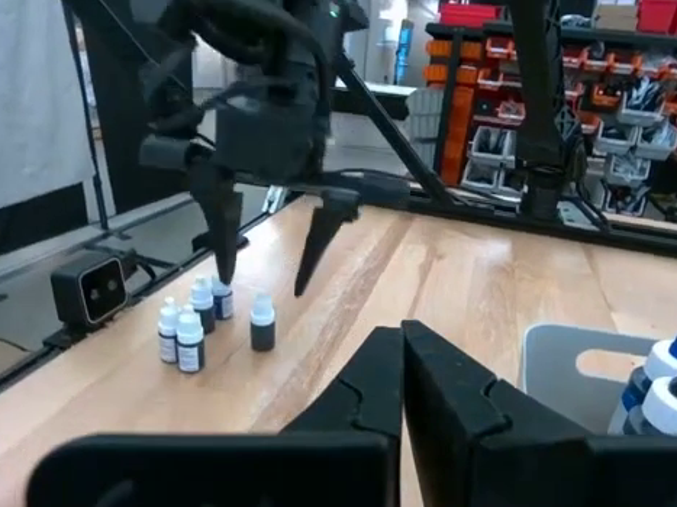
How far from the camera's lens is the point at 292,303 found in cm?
43.9

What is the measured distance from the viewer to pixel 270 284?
0.472 metres

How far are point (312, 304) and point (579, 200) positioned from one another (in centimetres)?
44.8

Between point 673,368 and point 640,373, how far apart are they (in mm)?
20

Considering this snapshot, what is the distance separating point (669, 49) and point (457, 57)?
92.8 cm

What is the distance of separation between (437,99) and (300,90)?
243.0 centimetres

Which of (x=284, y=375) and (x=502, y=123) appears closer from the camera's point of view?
(x=284, y=375)

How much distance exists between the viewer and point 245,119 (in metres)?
0.276

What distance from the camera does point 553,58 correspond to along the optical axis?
54.0 centimetres

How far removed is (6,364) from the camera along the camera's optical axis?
33.9 cm

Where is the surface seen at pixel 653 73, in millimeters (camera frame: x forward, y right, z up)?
(1822, 1249, 717)

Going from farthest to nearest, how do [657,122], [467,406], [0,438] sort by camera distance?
[657,122] → [0,438] → [467,406]

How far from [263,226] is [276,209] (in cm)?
6.7

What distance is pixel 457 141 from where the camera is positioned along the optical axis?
250.0cm

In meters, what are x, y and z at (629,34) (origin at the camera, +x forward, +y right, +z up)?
(1.810, 1.147, 0.864)

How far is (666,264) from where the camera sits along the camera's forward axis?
59.4cm

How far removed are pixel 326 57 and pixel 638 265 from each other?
19.56 inches

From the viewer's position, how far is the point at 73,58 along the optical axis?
2.351m

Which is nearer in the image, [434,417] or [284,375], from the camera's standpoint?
[434,417]

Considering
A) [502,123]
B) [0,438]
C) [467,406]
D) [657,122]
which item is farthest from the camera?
[502,123]

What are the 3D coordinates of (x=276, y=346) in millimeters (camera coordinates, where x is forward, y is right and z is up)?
(374, -49, -74)

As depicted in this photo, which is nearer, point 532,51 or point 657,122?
point 532,51

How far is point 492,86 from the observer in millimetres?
2332
